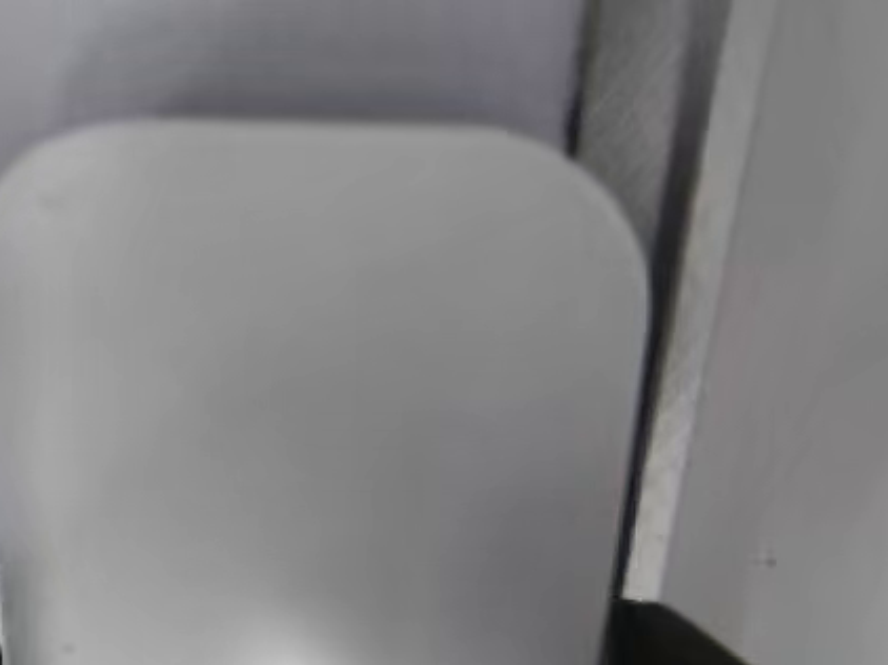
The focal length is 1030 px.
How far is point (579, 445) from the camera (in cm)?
10.3
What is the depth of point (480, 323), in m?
0.097
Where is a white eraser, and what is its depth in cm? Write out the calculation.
Pixel: (306, 543)
Edges: (1, 562), (611, 562)
Size in pixels = 611 - 1 = 610 px
Physical size ≈ 6.5 cm
Distance = focal length × physical size / size in pixels = 1030 × 6.5 / 610 = 11.0 cm
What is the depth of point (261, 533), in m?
0.103
